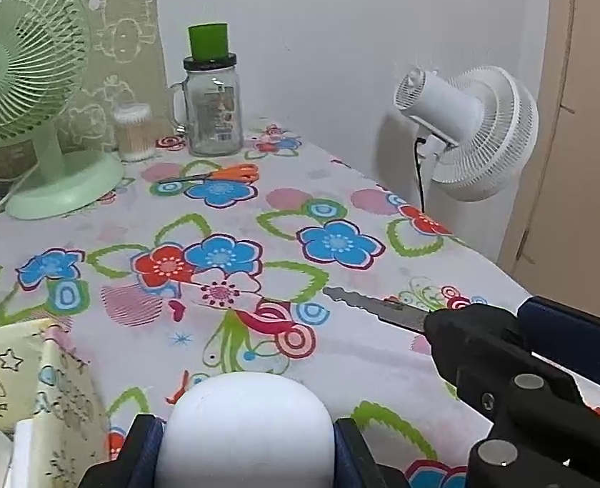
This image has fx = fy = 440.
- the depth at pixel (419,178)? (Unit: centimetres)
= 83.5
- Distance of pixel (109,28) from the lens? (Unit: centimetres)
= 56.1
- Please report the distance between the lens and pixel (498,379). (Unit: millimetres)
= 96
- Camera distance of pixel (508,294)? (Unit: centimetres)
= 37.5
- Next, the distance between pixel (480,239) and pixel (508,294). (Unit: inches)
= 41.9
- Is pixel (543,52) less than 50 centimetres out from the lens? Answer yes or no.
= no
